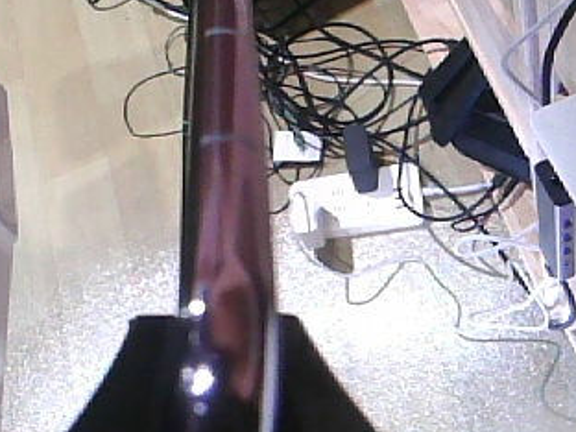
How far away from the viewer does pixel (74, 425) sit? approx. 0.3 feet
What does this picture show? It shows a gripper and a long, glossy reddish-brown object above a pale floor, beside a white power strip and a messy tangle of cables.
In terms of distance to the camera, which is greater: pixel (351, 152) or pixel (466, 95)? pixel (351, 152)
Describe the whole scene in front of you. My dark gripper is at the bottom of the view, with a long, shiny, reddish-brown object running up from it to the top. To the right, a tangle of mostly black cables lies around a white power strip with plugs in it. The floor is pale, looking like wood in the upper left and speckled and brightly lit lower down.
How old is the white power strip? I can't tell the power strip's age from a photo.
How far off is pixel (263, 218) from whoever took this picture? approx. 0.4 feet
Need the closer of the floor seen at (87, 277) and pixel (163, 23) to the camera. the floor seen at (87, 277)
